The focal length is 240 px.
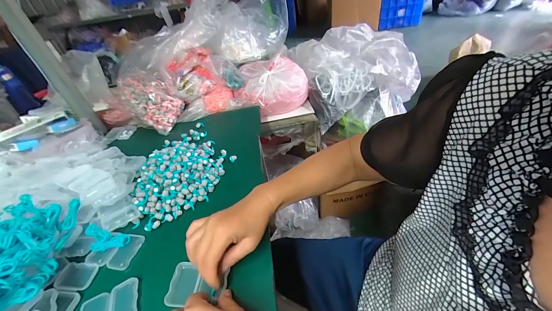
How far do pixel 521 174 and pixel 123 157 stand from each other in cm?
63.4

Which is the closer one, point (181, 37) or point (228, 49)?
point (181, 37)

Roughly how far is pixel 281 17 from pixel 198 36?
452 millimetres

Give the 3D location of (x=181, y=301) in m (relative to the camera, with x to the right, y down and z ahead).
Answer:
(-0.123, 0.190, 0.307)

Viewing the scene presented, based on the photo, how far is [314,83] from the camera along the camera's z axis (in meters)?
0.849

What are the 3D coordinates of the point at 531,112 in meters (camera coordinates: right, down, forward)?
(0.191, -0.032, 0.177)

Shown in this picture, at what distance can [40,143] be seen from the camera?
1.984ft

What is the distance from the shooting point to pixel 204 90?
0.712 metres

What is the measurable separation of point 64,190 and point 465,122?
624 mm

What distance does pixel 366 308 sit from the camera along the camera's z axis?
0.358 m

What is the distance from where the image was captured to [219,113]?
0.707m

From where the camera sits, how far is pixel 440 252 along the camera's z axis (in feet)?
0.801

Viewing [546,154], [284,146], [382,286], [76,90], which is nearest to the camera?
[546,154]

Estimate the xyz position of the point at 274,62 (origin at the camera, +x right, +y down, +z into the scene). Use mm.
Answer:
(-5, -299, 764)

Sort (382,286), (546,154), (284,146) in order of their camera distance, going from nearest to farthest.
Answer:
1. (546,154)
2. (382,286)
3. (284,146)

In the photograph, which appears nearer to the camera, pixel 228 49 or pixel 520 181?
pixel 520 181

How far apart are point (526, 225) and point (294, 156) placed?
0.880 meters

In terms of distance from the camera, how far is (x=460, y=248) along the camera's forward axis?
0.721 ft

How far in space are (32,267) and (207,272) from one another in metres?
0.247

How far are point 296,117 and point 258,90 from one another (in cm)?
15.0

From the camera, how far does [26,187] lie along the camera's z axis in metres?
0.413

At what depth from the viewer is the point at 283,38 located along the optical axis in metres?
1.037

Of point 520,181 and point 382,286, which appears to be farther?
point 382,286
